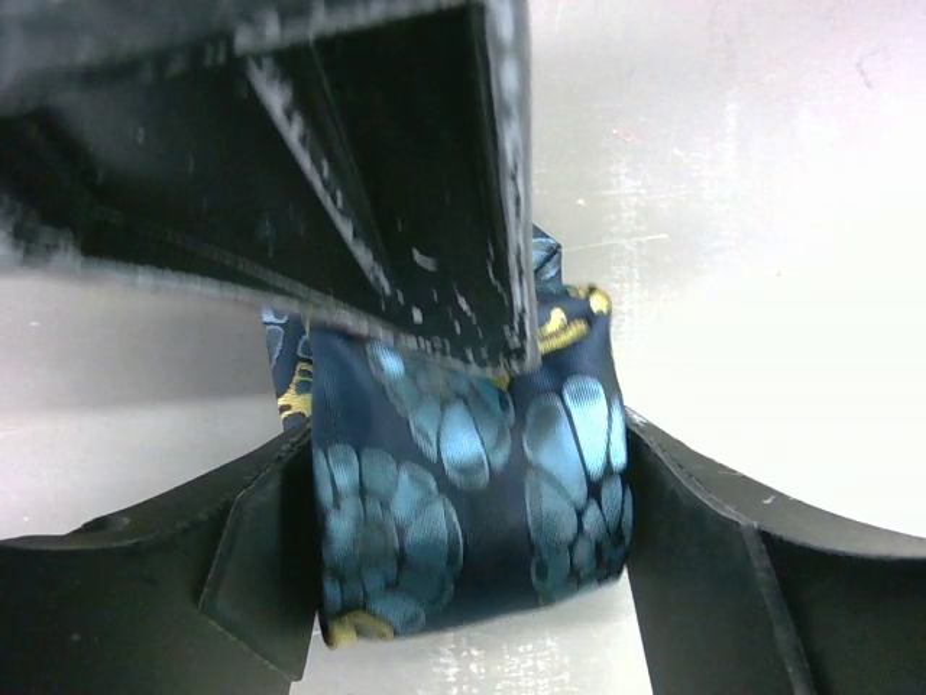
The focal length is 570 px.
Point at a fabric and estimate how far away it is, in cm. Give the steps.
Pixel: (473, 495)
Edge pixels: (313, 463), (622, 403)
Apparent span = sqrt((622 - 313)^2 + (463 - 403)^2) = 315 px
Actual span: about 5.9 cm
Depth = focal length * actual span / apparent span = 570 * 5.9 / 315 = 10.7 cm
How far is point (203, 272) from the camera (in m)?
0.07
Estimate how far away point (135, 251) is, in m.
0.07
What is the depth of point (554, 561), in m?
0.10
